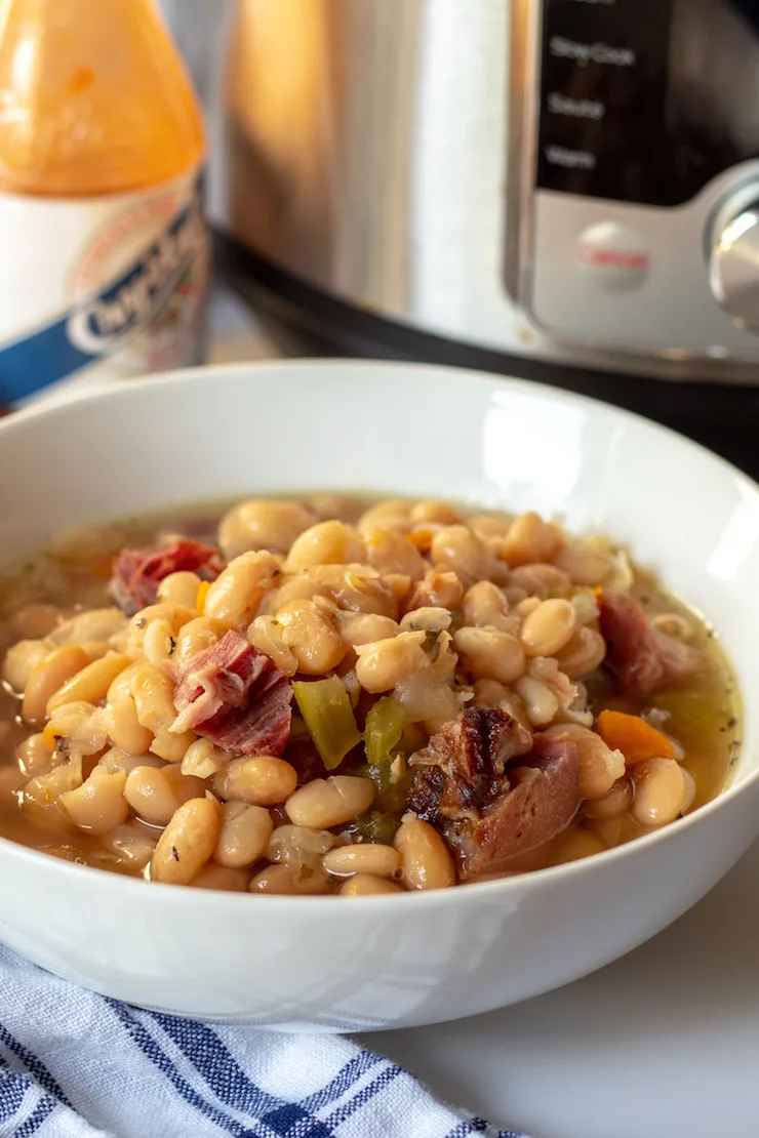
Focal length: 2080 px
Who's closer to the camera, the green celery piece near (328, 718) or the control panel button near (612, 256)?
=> In the comparison between the green celery piece near (328, 718) and the control panel button near (612, 256), the closer to the camera is the green celery piece.
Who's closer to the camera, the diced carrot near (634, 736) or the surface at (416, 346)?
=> In the comparison between the diced carrot near (634, 736) and the surface at (416, 346), the closer to the camera is the diced carrot near (634, 736).
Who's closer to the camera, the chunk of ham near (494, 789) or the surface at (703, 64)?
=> In the comparison between the chunk of ham near (494, 789) and the surface at (703, 64), the closer to the camera is the chunk of ham near (494, 789).
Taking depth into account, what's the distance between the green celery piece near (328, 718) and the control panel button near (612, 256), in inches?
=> Straight-line distance, the green celery piece near (328, 718) to the control panel button near (612, 256): 7.3 inches.
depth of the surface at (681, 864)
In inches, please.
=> The z-distance from the camera to the surface at (681, 864) is 16.4 inches.
